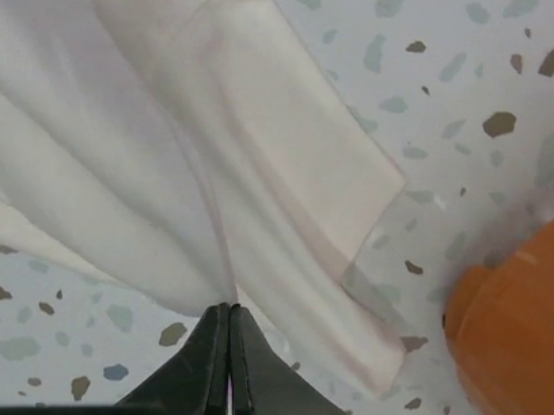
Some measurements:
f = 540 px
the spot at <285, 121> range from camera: 30.0 centimeters.
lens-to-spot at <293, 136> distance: 30.3 centimeters.
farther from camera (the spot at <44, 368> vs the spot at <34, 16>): The spot at <44, 368>.
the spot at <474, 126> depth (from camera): 31.7 centimeters.
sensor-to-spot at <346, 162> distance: 31.1 centimeters.
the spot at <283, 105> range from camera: 29.7 centimeters.
